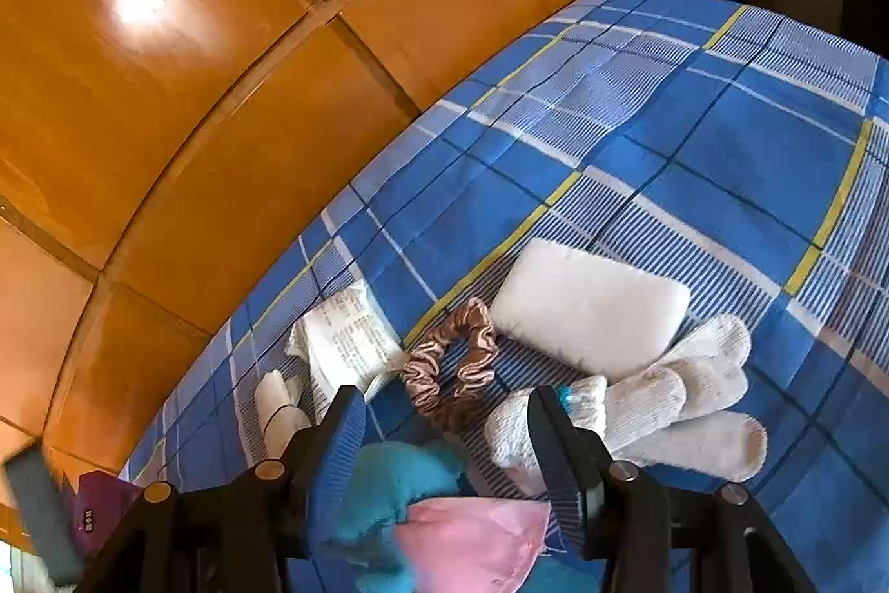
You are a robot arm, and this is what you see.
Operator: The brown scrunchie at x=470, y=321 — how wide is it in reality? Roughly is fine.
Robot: About 52 millimeters
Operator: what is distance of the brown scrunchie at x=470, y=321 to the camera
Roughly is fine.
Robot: About 203 millimeters
